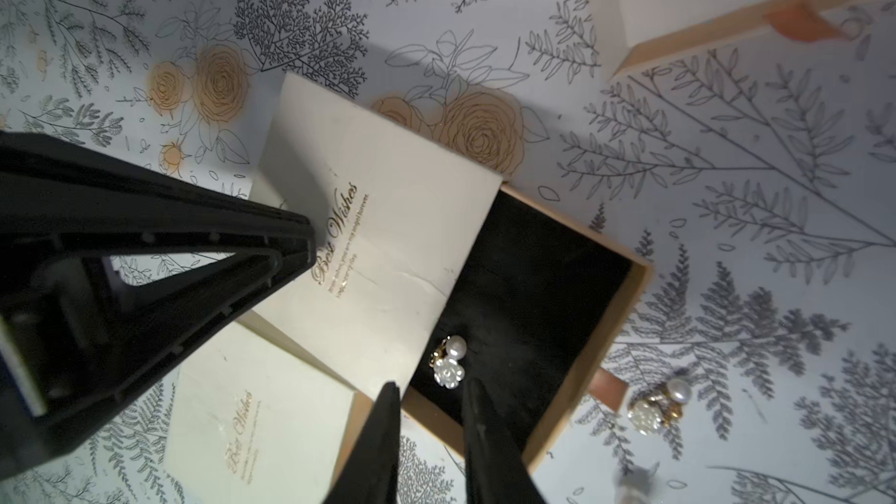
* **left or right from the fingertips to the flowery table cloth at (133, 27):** Left
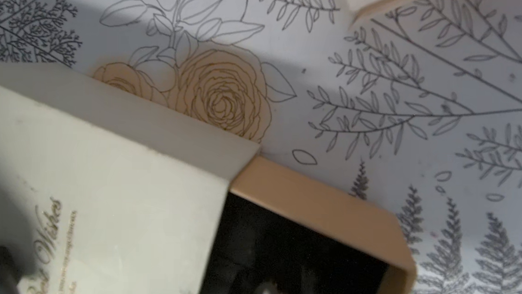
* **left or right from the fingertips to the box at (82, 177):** Left
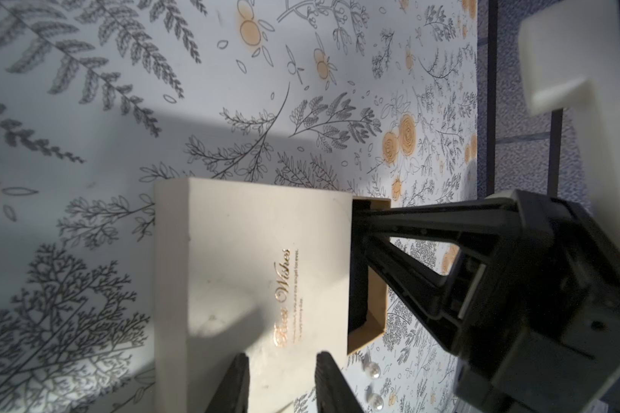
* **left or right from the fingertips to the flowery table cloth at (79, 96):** Left
